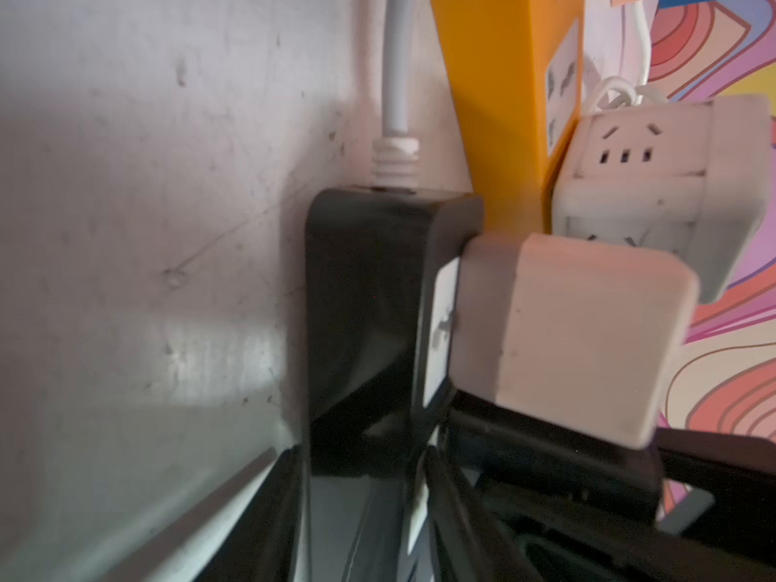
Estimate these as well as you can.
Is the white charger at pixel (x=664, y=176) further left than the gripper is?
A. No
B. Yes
A. No

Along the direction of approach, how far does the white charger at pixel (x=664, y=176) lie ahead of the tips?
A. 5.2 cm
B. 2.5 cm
A. 5.2 cm

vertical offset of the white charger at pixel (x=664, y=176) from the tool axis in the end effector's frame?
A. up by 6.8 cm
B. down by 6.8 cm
A. up by 6.8 cm

